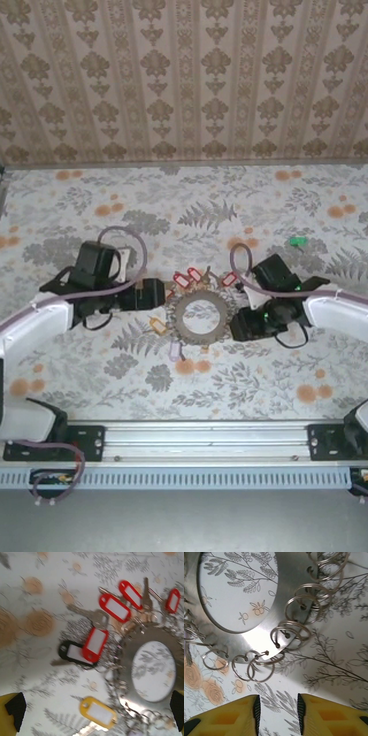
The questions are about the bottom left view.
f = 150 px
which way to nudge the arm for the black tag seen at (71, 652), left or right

left

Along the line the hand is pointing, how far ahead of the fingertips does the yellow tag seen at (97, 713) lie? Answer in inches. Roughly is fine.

2 in

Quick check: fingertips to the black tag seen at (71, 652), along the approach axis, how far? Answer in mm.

75 mm

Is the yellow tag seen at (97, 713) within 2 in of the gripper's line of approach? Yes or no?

no

